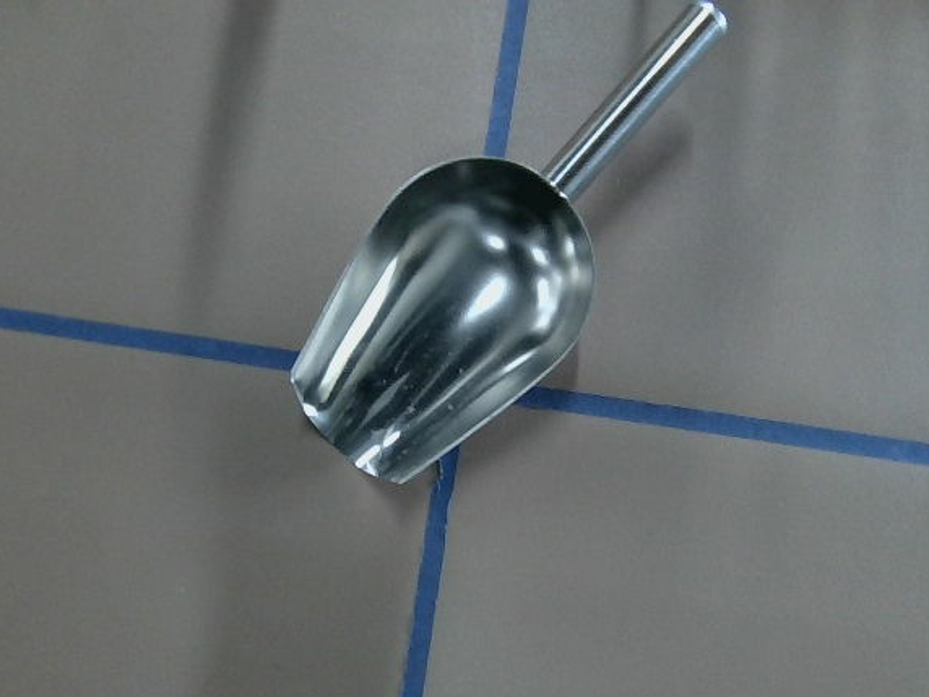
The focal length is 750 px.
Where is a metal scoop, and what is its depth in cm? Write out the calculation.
Position in the image: (463, 296)
Edge pixels: (322, 432), (724, 30)
Apparent span = sqrt((724 - 322)^2 + (432 - 30)^2) = 569 px
True span ≈ 23.7 cm
Depth = focal length * true span / apparent span = 750 * 23.7 / 569 = 31.2 cm
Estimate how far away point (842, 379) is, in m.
0.337
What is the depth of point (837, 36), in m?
0.349
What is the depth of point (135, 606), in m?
0.344
